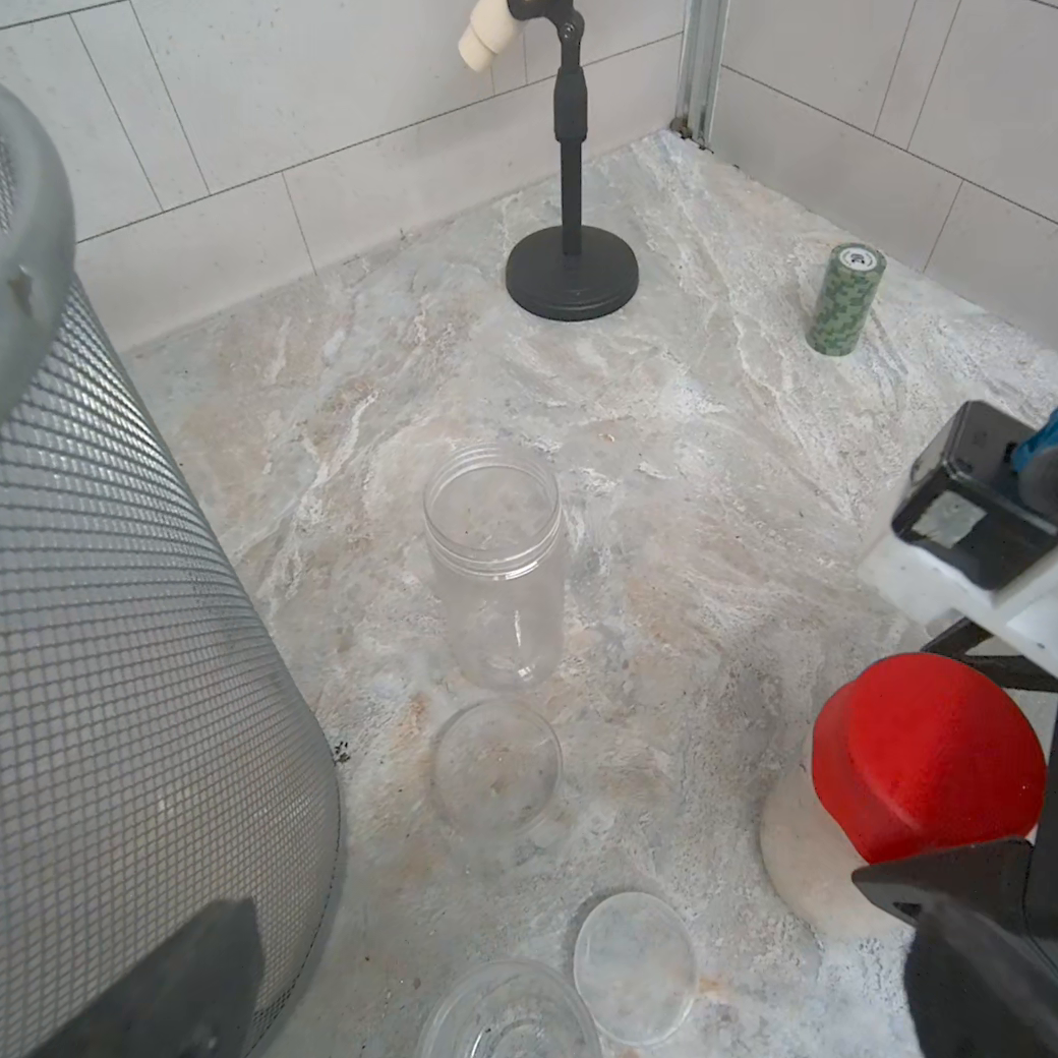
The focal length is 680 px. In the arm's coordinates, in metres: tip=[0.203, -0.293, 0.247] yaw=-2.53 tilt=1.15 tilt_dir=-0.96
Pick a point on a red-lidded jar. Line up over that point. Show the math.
Red-lidded jar: pixel (928, 772)
Going straight down, the gripper lands at: (577, 1053)
Error right in the image ≈ 0.121 m
Error up in the image ≈ 0.066 m
Image right, in the arm's axes = (cos(yaw), sin(yaw)) = (cos(-2.53), sin(-2.53)) = (-0.819, -0.574)
Image up, in the arm's axes = (-sin(yaw), cos(yaw)) = (0.574, -0.819)
Move = error right * image right + error up * image up = 0.121 * (-0.819, -0.574) + 0.066 * (0.574, -0.819) = (-0.061, -0.124) m
New position = tip + move = (0.203, -0.293) + (-0.061, -0.124) = (0.142, -0.417) m
Length of the move = sqrt((-0.061)^2 + (-0.124)^2) = 0.138 m
Lined up before the move (within 0.02 m)? 0.138 >= 0.02, so no
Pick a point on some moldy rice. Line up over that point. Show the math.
Moldy rice: pixel (795, 849)
Going straight down, the gripper lands at: (577, 1053)
Error right in the image ≈ 0.092 m
Error up in the image ≈ 0.064 m
Image right, in the arm's axes = (cos(yaw), sin(yaw)) = (cos(-2.53), sin(-2.53)) = (-0.819, -0.574)
Image up, in the arm's axes = (-sin(yaw), cos(yaw)) = (0.574, -0.819)
Move = error right * image right + error up * image up = 0.092 * (-0.819, -0.574) + 0.064 * (0.574, -0.819) = (-0.039, -0.105) m
New position = tip + move = (0.203, -0.293) + (-0.039, -0.105) = (0.164, -0.398) m
Length of the move = sqrt((-0.039)^2 + (-0.105)^2) = 0.112 m
Lined up before the move (within 0.02 m)? 0.112 >= 0.02, so no
